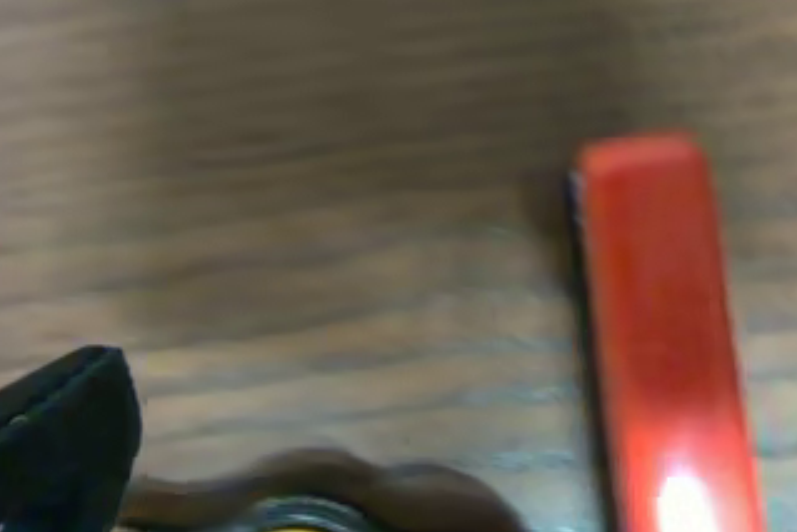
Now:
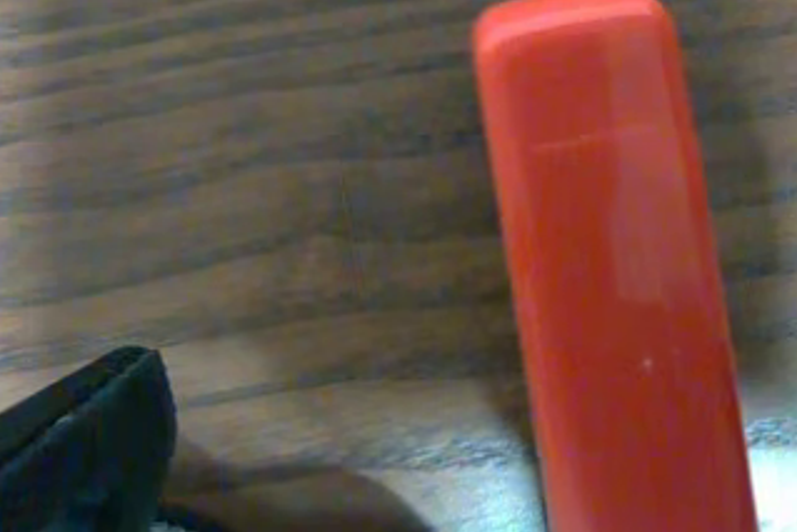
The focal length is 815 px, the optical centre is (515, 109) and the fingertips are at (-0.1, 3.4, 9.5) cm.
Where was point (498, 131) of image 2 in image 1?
[599, 225]
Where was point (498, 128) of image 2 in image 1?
[599, 223]
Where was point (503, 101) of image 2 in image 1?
[602, 207]
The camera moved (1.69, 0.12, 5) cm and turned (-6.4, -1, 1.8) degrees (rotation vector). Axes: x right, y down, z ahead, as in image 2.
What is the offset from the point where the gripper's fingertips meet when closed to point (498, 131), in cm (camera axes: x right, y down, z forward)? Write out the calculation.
Match in image 1: (599, 225)
Lens distortion: small
Corrected for the turn = (599, 225) rotated by (6.4, 1, -1.8) degrees = (615, 130)
Shift in x = 615 - 498 = 117 px
Pixels from centre = 615 - 515 = 100 px
Depth = (focal length * move right - pixels from centre * move ahead) / shift = (815 * 1.69 - 100 * 5) / 117 = (1377.35 - 500) / 117 = 877.35 / 117 = 7.5 cm
Right of the camera = (x - centre x) * depth / focal length = (498 - 515) * 7.5 / 815 = -0.2 cm
Down from the camera = (y - centre y) * depth / focal length = (131 - 109) * 7.5 / 815 = 0.2 cm
Offset = (right, down, depth) - fingertips = (-0.2, 0.2, 7.5) - (-0.1, 3.4, 9.5) = (-0.1, -3.2, -2.0) cm
Would closing now pinch that exact spot? no
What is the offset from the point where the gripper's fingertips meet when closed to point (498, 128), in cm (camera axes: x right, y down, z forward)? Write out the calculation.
Match in image 1: (599, 223)
Lens distortion: small
Corrected for the turn = (599, 223) rotated by (6.4, 1, -1.8) degrees = (615, 128)
Shift in x = 615 - 498 = 117 px
Pixels from centre = 615 - 515 = 100 px
Depth = (focal length * move right - pixels from centre * move ahead) / shift = (815 * 1.69 - 100 * 5) / 117 = (1377.35 - 500) / 117 = 877.35 / 117 = 7.5 cm
Right of the camera = (x - centre x) * depth / focal length = (498 - 515) * 7.5 / 815 = -0.2 cm
Down from the camera = (y - centre y) * depth / focal length = (128 - 109) * 7.5 / 815 = 0.2 cm
Offset = (right, down, depth) - fingertips = (-0.2, 0.2, 7.5) - (-0.1, 3.4, 9.5) = (-0.1, -3.2, -2.0) cm
Would closing now pinch that exact spot? no
